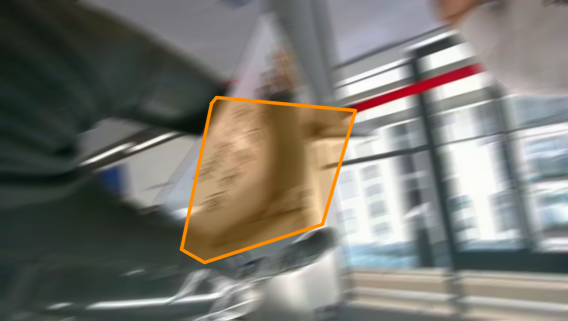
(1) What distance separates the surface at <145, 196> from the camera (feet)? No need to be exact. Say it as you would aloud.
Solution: Twelve feet.
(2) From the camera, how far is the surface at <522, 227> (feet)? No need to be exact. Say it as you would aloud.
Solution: Eight feet.
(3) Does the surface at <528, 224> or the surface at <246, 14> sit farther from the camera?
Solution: The surface at <528, 224>.
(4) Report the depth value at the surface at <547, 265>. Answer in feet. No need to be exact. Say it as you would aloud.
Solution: Eight feet.
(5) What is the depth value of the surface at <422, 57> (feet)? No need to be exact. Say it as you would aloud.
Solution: Ten feet.
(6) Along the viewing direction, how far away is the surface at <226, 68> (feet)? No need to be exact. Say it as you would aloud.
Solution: Nine feet.
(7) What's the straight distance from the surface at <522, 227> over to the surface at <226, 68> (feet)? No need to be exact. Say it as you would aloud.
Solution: Ten feet.
